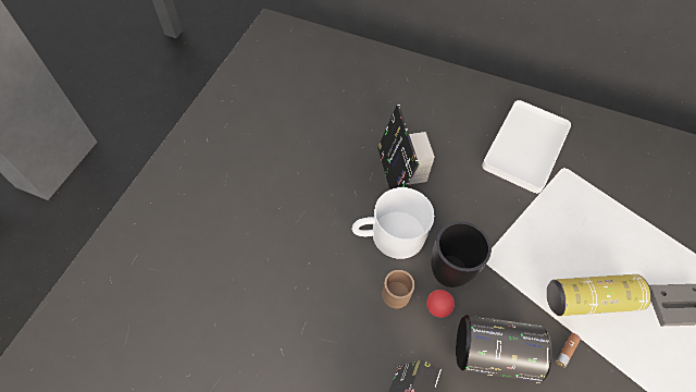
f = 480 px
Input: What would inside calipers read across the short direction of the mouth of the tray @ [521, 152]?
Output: Approx. 10.6 cm.
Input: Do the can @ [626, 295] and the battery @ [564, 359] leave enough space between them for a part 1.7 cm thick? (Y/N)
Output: Y.
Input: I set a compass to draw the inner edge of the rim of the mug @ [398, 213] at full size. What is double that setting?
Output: Approx. 8.7 cm.
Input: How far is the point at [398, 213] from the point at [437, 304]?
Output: Approx. 17.4 cm.
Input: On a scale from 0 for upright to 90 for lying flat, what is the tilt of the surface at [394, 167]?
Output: Approx. 12 degrees.
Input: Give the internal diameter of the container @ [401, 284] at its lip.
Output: Approx. 3.8 cm.
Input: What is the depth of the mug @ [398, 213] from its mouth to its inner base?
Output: Approx. 7.0 cm.
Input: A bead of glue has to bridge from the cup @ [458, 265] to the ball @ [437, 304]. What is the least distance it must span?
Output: Approx. 1.1 cm.
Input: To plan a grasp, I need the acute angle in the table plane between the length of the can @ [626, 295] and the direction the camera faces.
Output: Approx. 83 degrees.
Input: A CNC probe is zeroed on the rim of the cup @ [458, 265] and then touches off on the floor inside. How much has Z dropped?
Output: Approx. 8.8 cm.
